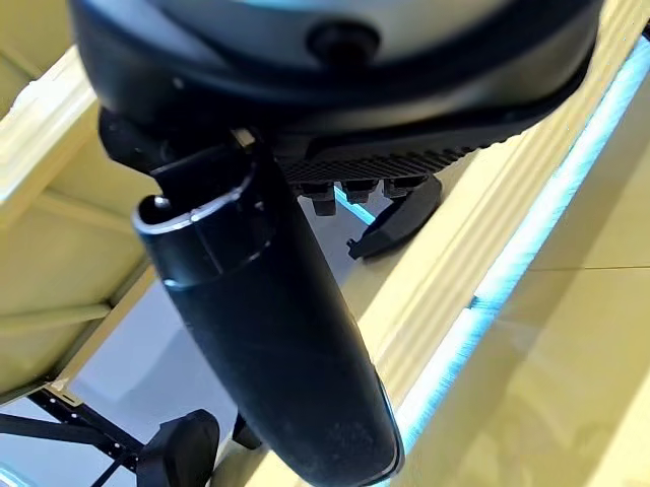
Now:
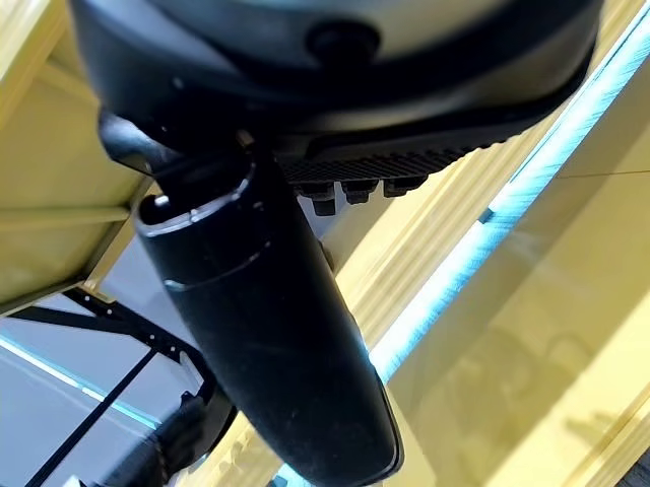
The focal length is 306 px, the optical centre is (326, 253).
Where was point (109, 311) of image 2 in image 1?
[73, 416]
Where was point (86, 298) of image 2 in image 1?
[52, 401]
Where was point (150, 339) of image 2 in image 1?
[115, 448]
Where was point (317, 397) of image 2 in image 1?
on the gripper
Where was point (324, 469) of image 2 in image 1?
on the gripper
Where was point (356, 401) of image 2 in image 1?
on the gripper
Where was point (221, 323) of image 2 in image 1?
on the gripper
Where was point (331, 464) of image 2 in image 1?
on the gripper
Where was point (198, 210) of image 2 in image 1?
on the gripper
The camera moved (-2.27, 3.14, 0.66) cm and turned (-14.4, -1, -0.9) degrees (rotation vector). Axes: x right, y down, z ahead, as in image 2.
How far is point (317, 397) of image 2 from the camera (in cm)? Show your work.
In image 1: it moves with the camera, so can't triangulate
Estimated depth ~ 6.6 cm
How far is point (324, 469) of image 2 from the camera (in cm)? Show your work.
In image 1: it moves with the camera, so can't triangulate
Estimated depth ~ 7.2 cm
